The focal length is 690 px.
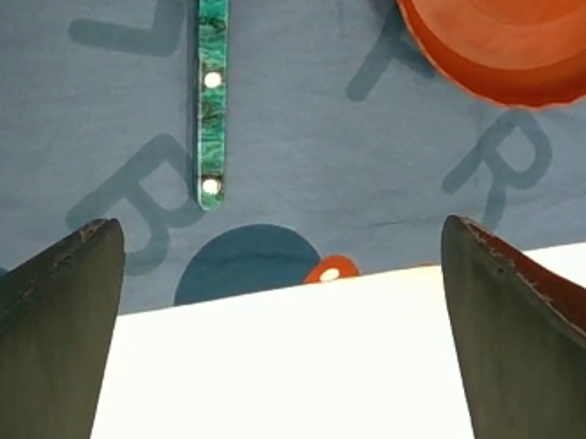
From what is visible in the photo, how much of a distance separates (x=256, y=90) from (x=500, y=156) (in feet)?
0.43

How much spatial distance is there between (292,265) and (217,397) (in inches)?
3.09

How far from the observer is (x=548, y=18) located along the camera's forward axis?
12.24 inches

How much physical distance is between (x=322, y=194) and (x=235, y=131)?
2.06 inches

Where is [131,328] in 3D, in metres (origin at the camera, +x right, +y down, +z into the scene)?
(-0.072, 0.048, 0.313)

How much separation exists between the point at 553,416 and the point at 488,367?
0.03m

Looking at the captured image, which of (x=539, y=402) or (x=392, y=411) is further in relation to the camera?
(x=392, y=411)

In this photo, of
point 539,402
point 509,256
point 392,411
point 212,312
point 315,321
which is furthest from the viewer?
point 392,411

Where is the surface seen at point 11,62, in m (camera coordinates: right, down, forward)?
(-0.104, -0.058, 0.246)

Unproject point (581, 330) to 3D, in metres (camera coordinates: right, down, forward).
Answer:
(0.036, 0.014, 0.087)

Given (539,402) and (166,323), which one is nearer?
(539,402)

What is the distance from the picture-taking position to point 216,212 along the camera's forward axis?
0.987 ft

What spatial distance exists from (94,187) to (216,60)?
7.1cm

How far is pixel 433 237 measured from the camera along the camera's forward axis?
0.34 m

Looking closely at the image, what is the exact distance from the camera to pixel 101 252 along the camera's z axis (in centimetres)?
13.3

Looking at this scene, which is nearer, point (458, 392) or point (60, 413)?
point (60, 413)

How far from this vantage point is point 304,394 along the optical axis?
364mm

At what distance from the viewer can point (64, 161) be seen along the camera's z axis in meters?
0.27

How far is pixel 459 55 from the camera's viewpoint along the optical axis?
0.30m

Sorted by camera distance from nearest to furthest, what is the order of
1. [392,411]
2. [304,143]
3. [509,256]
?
1. [509,256]
2. [304,143]
3. [392,411]

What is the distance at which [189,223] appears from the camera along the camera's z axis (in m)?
0.30

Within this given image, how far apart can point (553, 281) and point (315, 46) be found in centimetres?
19.5

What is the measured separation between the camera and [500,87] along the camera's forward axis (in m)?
0.31
